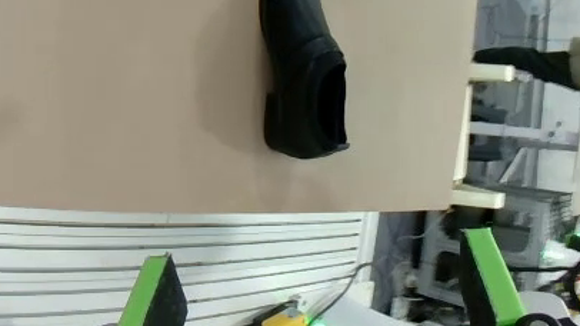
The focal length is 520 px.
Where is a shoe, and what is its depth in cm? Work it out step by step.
Position in the image: (305, 106)
Edges: (267, 47), (337, 45)
Size in pixels = sqrt((337 - 267)^2 + (47 - 45)^2) = 70 px
True size ≈ 8.5 cm
Depth = focal length * true size / size in pixels = 520 * 8.5 / 70 = 63.1 cm
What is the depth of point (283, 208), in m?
0.679
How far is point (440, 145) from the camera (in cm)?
100.9
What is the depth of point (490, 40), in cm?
327.4
